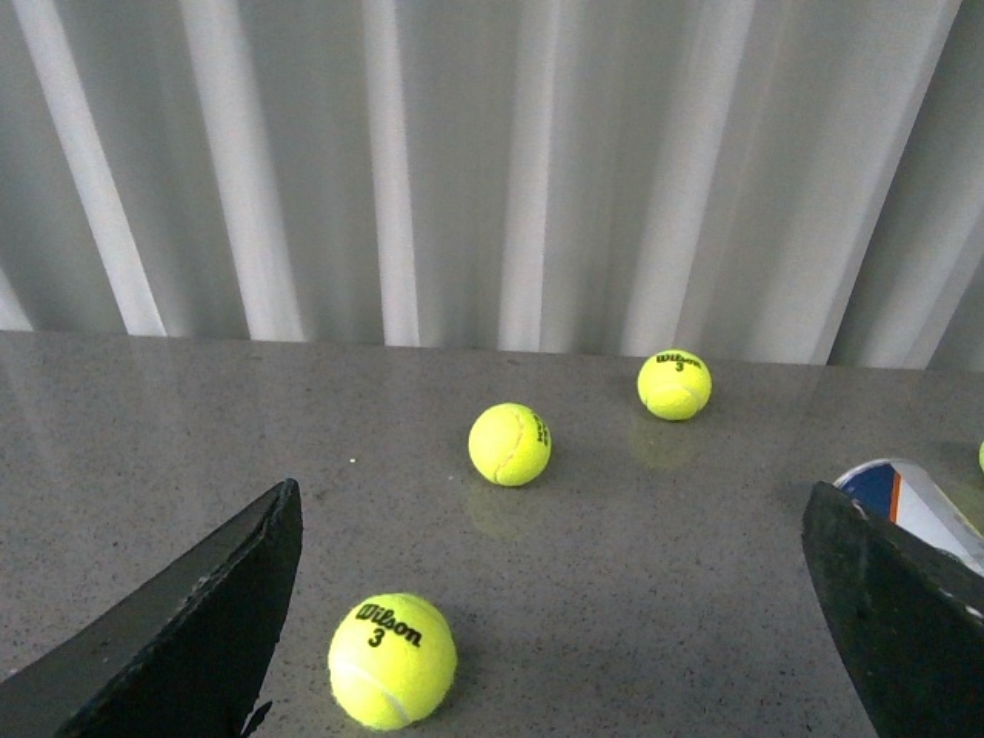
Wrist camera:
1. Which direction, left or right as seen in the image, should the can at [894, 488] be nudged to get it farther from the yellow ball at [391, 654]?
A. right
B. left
A
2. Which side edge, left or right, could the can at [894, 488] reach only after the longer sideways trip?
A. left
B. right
A
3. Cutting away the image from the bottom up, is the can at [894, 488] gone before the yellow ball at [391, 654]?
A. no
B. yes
A
